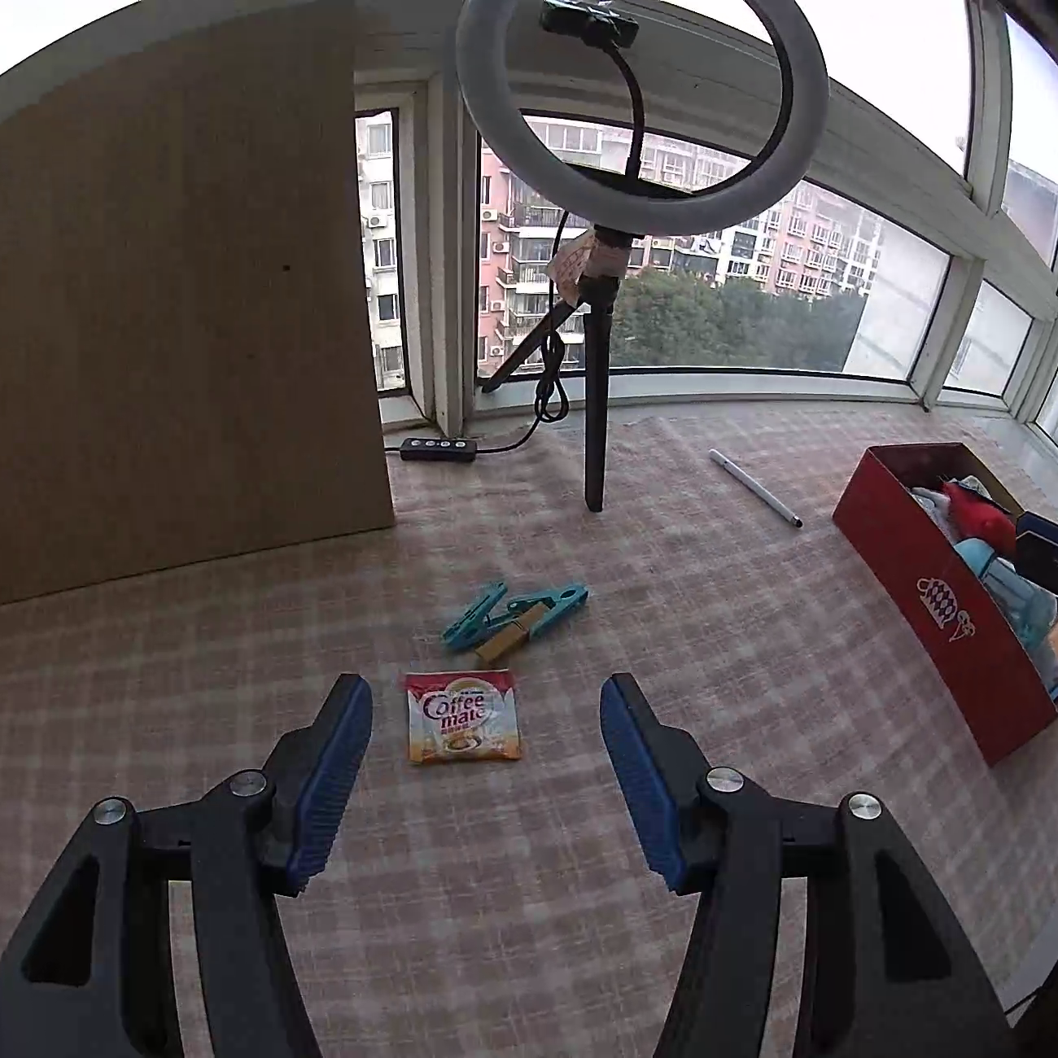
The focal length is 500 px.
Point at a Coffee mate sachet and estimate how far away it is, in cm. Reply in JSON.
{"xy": [464, 717], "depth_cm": 27.8}
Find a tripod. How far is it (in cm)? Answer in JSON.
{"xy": [593, 439], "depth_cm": 38.5}
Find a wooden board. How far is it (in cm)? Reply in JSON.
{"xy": [120, 325], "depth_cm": 24.1}
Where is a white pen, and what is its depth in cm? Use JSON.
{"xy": [754, 486], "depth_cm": 43.1}
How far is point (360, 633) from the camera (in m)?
0.321
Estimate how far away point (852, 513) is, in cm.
38.2
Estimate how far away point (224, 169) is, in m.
0.209
